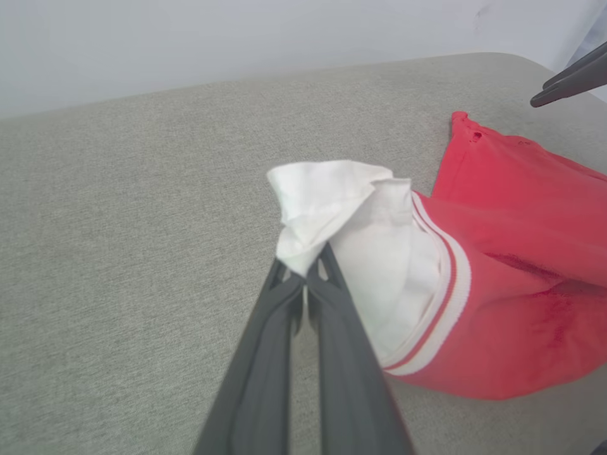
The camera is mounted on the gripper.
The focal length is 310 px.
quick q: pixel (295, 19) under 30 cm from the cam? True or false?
false
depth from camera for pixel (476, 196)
29.2 cm
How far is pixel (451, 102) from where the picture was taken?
39.4 cm
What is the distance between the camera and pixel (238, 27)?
52.4 cm
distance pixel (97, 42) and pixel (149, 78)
8.7 cm
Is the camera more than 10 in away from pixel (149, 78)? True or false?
true
